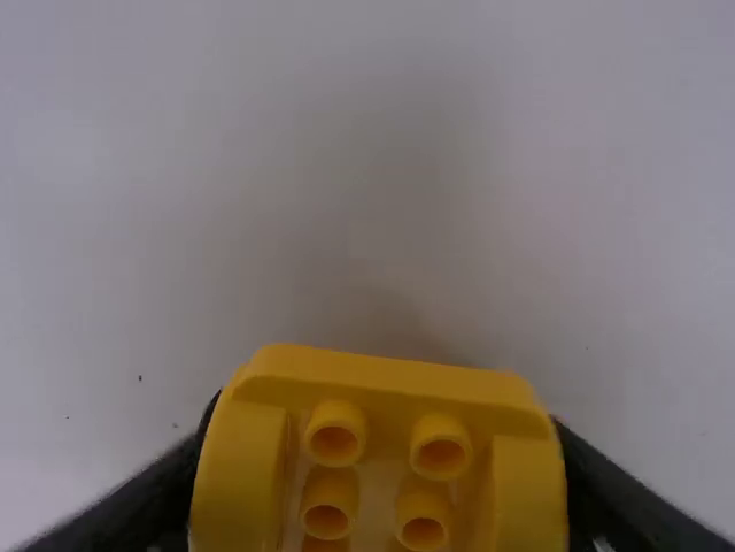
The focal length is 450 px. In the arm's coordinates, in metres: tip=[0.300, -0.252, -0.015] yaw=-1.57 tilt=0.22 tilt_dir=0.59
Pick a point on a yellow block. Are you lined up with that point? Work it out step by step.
Yellow block: at (385, 374)
Going straight down, the gripper lands at: (379, 443)
Offset right in the image ~ 0.002 m
Offset up in the image ~ 0.024 m
Image right, in the arm's axes = (cos(yaw), sin(yaw)) = (cos(-1.57), sin(-1.57)) = (0.001, -1.000)
Image up, in the arm's axes = (-sin(yaw), cos(yaw)) = (1.000, 0.001)
Move = offset right * image right + offset up * image up = 0.002 * (0.001, -1.000) + 0.024 * (1.000, 0.001) = (0.024, -0.002) m
Target = tip + move = (0.300, -0.252) + (0.024, -0.002) = (0.324, -0.254) m
Length of the move = sqrt(0.024**2 + (-0.002)**2) = 0.024 m
Lined up (within 0.02 m)? 0.024 >= 0.02, so no
